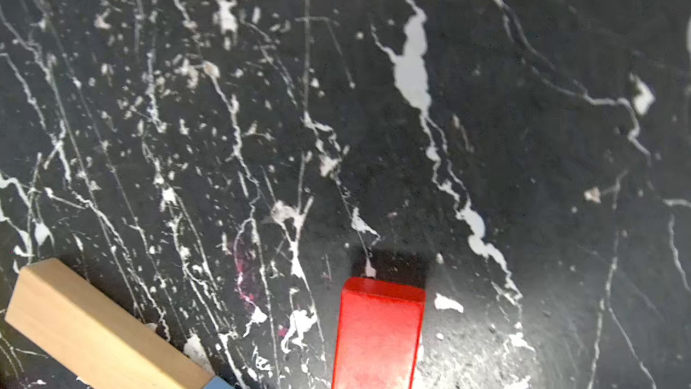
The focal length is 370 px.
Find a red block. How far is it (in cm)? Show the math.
Pixel: (381, 308)
Edge pixels: (335, 360), (412, 373)
Apparent size = √((412 − 335)² + (373 − 360)²) = 78 px
Physical size ≈ 2.7 cm
Depth = focal length × physical size / apparent size = 370 × 2.7 / 78 = 12.8 cm
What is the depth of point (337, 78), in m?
0.13
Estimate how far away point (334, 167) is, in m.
0.14
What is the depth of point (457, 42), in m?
0.12
